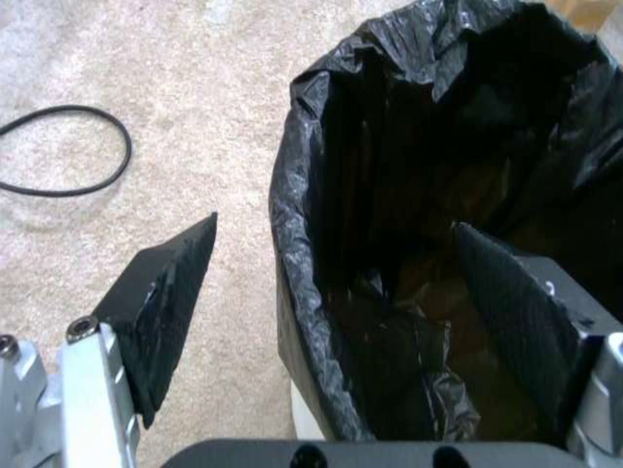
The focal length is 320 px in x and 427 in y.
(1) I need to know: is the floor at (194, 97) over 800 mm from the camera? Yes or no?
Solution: no
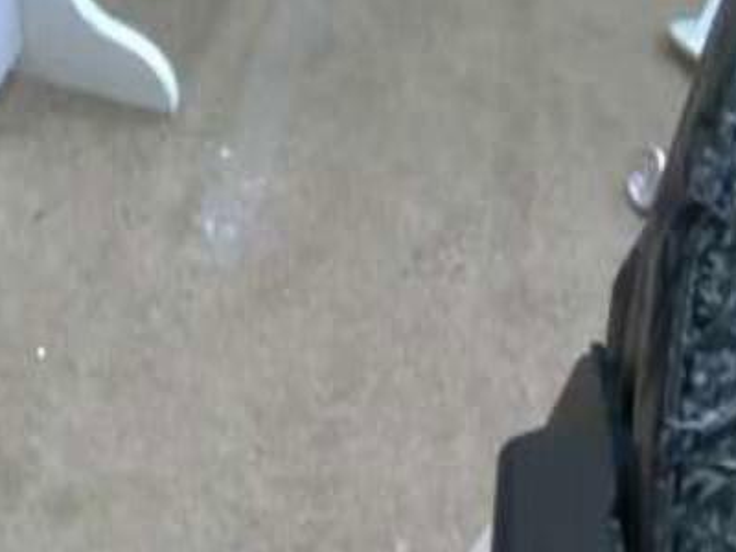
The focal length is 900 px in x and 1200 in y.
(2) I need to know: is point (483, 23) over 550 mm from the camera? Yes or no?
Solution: yes
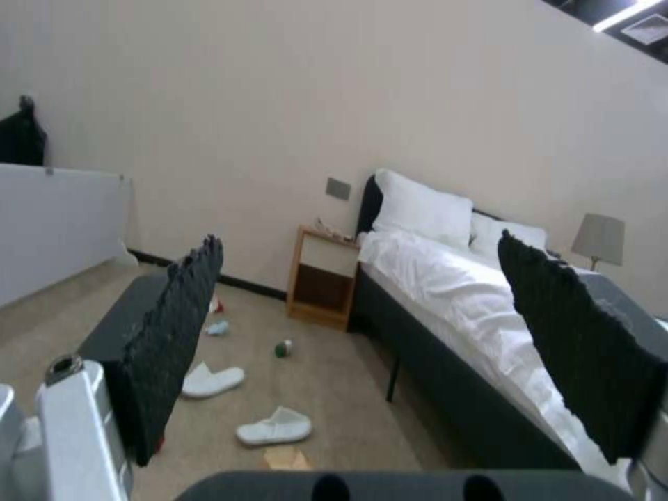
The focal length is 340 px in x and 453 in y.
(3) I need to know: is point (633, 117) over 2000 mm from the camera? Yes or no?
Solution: yes
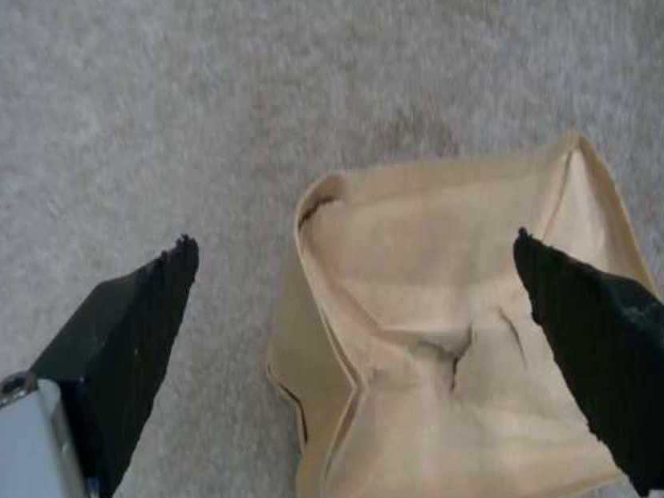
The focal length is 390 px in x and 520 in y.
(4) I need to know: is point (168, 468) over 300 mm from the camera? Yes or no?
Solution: no
